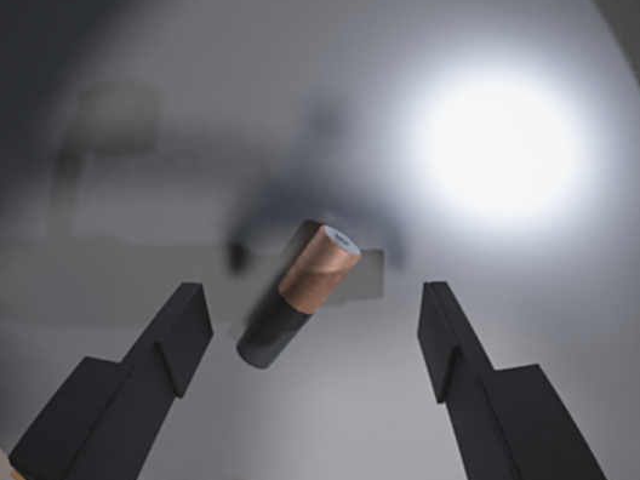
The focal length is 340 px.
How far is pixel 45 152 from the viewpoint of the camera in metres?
0.122

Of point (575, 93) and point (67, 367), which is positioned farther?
point (67, 367)

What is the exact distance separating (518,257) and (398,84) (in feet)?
0.301

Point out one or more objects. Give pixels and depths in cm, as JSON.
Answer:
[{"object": "battery", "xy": [297, 297], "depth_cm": 12.2}]

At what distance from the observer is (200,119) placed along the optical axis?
119 millimetres

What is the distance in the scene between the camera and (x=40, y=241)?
0.138 m

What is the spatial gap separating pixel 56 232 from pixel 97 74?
81 millimetres

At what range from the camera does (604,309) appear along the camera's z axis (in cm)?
14.4

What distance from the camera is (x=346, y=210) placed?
129 millimetres

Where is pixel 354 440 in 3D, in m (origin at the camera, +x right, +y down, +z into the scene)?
(0.020, 0.118, 0.173)

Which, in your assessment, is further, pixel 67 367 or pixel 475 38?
pixel 67 367

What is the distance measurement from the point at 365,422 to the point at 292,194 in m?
0.130

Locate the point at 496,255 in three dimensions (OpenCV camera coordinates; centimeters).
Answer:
(7.7, 0.7, 13.4)

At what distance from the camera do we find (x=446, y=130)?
118mm

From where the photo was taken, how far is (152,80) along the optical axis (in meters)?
0.113

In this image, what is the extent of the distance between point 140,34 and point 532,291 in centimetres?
21.0

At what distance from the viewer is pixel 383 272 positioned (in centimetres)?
13.8
